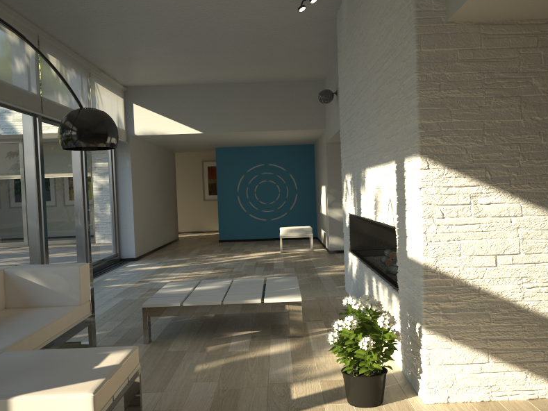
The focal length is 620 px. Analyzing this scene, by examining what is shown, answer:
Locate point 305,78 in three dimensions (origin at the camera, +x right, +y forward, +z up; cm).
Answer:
(54, 1054, 217)

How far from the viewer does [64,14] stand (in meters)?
6.49

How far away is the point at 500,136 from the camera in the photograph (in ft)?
10.2

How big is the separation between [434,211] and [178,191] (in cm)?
1545

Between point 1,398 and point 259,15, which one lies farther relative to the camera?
point 259,15

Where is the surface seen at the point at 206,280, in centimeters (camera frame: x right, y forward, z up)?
(-64, 586, -72)

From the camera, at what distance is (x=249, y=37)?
25.1 ft

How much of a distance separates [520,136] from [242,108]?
802 cm

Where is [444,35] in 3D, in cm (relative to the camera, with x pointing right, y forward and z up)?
(87, 311, 86)

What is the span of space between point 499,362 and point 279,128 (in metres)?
8.04

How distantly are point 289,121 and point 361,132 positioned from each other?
5.75 meters

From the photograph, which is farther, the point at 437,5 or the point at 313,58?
the point at 313,58

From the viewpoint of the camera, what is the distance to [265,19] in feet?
22.6

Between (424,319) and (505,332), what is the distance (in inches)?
16.8

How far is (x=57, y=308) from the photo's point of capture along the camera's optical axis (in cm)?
431

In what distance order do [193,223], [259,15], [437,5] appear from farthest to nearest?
[193,223] → [259,15] → [437,5]

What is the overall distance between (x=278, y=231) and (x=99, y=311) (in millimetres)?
8349

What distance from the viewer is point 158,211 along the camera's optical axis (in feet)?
43.2

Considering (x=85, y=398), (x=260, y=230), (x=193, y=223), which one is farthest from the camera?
(x=193, y=223)

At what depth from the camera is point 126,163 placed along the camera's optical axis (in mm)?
10852

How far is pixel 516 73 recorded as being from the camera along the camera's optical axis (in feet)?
10.2

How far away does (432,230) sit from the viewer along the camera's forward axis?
123 inches

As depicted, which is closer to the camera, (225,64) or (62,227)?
(62,227)
